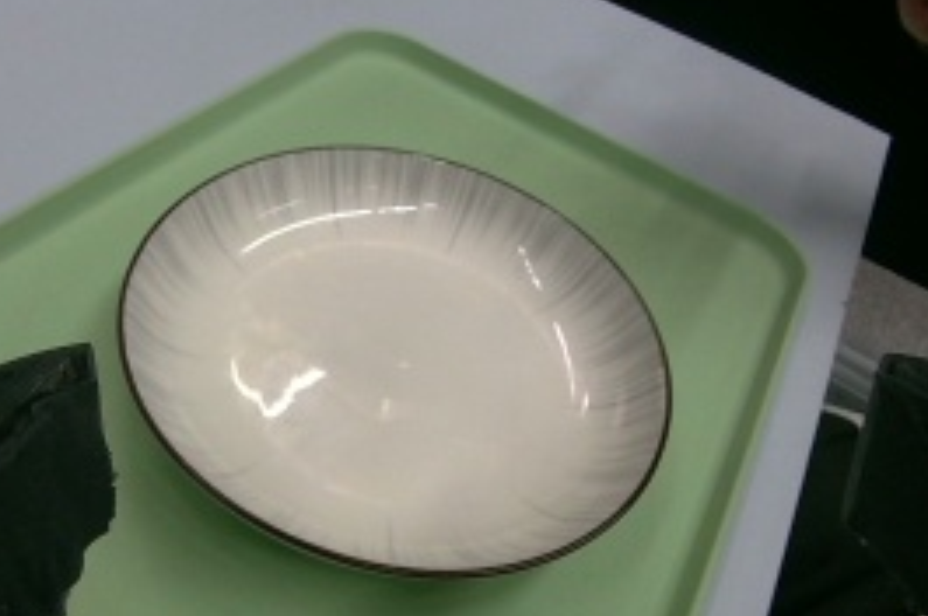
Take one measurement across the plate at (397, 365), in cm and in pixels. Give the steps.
Physical size ≈ 17.6 cm
Opposite edges: (148, 237), (643, 485)
Size in pixels = sqrt((643 - 148)^2 + (485 - 237)^2) = 554 px
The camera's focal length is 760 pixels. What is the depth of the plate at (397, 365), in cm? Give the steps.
Depth = focal length * physical size / size in pixels = 760 * 17.6 / 554 = 24.1 cm
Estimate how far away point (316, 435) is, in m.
0.243
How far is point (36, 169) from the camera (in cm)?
30.7
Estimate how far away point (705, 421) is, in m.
0.293
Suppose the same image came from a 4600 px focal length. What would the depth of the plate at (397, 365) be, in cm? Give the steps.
Depth = focal length * physical size / size in pixels = 4600 * 17.6 / 554 = 146.1 cm
